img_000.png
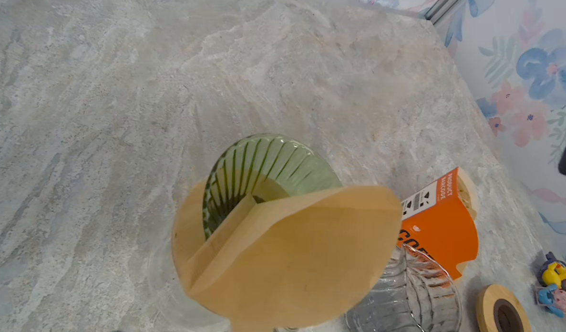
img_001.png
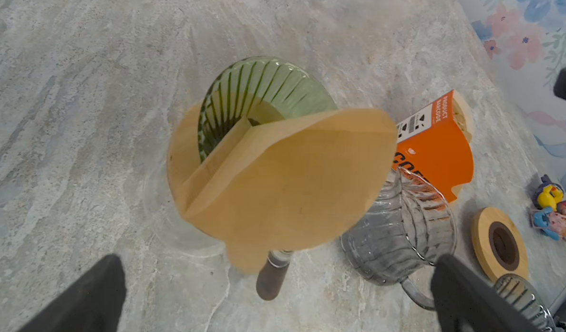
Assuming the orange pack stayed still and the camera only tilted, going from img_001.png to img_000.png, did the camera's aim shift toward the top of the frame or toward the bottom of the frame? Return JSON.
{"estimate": "toward the top of the frame"}
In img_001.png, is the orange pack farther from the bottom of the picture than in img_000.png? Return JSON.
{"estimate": "yes"}
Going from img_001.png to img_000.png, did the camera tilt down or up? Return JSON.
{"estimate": "up"}
